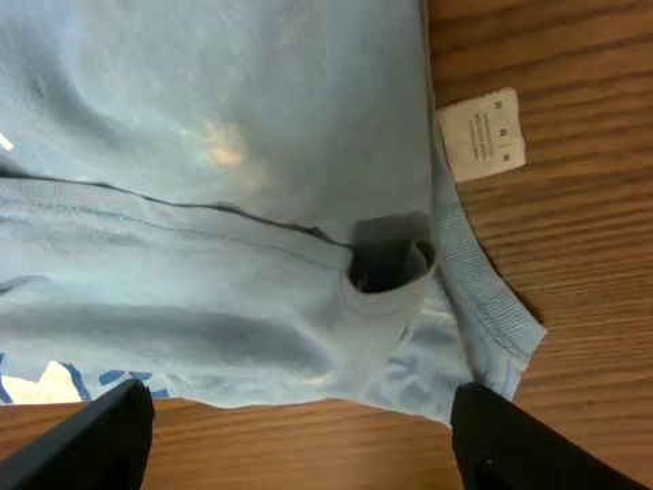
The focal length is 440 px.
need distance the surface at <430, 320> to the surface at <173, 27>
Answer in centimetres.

approx. 13 cm

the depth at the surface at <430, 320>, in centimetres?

approx. 17 cm

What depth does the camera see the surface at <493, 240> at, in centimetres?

approx. 16 cm

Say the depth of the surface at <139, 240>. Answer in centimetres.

approx. 16 cm

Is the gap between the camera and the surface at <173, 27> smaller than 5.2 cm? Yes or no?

no

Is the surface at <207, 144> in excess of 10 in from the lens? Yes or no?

no

